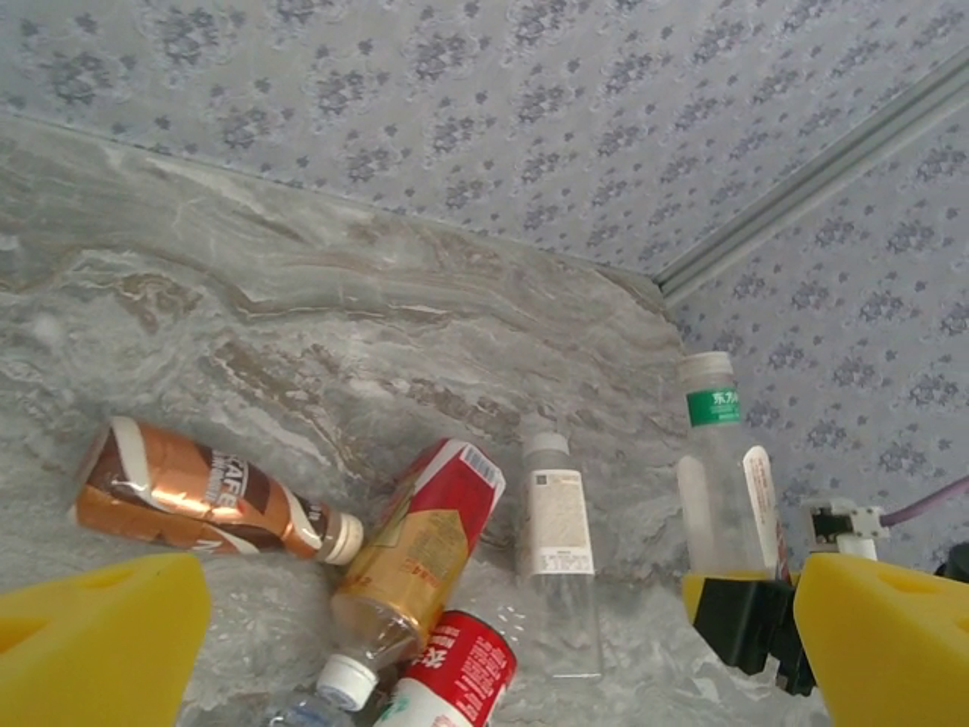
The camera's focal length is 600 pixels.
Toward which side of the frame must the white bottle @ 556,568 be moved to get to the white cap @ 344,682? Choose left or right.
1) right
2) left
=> 2
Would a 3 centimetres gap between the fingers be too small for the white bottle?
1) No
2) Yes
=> 2
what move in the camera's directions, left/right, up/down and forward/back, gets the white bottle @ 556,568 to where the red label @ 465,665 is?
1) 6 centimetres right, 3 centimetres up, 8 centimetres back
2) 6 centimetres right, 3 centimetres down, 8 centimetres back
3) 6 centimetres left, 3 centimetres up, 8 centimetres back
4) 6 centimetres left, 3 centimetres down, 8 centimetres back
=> 4
